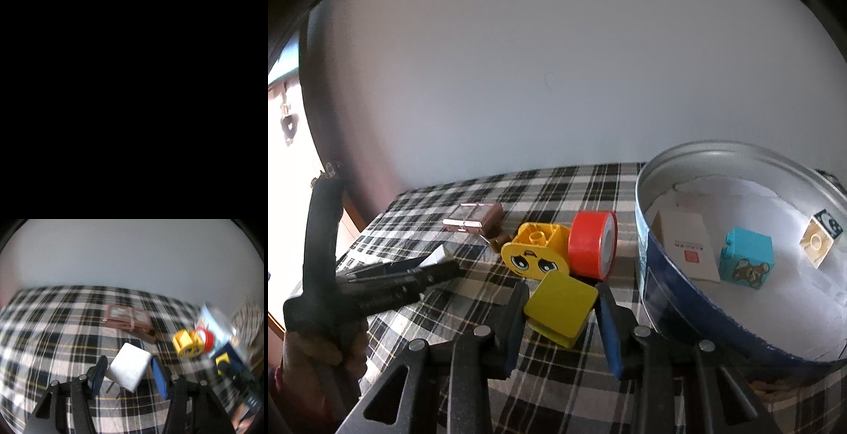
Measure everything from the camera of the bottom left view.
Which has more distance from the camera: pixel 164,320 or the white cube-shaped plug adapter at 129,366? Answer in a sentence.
Between pixel 164,320 and the white cube-shaped plug adapter at 129,366, the one that lies farther from the camera is pixel 164,320.
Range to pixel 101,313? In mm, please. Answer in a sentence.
The camera is separated from pixel 101,313 by 202 mm.
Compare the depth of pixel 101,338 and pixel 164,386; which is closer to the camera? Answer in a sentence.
Comparing how far pixel 101,338 and pixel 164,386 are from the camera, the nearer is pixel 164,386.
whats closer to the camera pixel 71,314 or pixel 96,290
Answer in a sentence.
In the depth comparison of pixel 71,314 and pixel 96,290, the closer one is pixel 71,314.
